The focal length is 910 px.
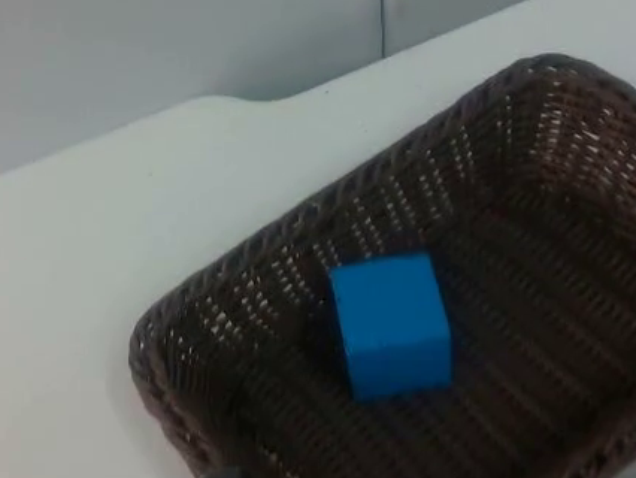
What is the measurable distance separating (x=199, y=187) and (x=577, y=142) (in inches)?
8.63

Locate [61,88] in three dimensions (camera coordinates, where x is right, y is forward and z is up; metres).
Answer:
(-0.151, 0.541, 0.089)

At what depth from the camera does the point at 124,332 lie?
0.512 m

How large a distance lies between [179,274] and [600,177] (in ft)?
0.782

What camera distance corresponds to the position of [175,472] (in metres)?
0.467

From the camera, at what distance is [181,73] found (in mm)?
574

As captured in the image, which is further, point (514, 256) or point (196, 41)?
point (196, 41)

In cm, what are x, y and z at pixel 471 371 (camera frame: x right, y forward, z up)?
(7.7, 46.5, -6.7)

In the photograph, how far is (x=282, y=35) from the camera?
58.7 cm

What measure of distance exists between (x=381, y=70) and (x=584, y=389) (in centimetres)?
24.6

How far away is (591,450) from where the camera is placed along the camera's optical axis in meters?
0.388

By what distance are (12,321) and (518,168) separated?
301mm

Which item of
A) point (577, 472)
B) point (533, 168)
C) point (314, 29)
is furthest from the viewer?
point (314, 29)

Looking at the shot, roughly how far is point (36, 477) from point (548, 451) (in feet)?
0.854

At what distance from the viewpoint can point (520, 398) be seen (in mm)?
455

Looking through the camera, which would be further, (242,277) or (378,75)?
(378,75)

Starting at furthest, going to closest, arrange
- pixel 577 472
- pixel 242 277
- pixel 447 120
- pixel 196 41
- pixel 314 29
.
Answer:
pixel 314 29
pixel 196 41
pixel 447 120
pixel 242 277
pixel 577 472

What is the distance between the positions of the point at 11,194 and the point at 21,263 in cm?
5.2

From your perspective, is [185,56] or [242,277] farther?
[185,56]

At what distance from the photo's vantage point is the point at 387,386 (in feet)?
1.472

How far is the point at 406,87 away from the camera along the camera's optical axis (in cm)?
58.7

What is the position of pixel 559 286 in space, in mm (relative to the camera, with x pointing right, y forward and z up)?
(126, 487, -25)

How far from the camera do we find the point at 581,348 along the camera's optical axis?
0.467 meters
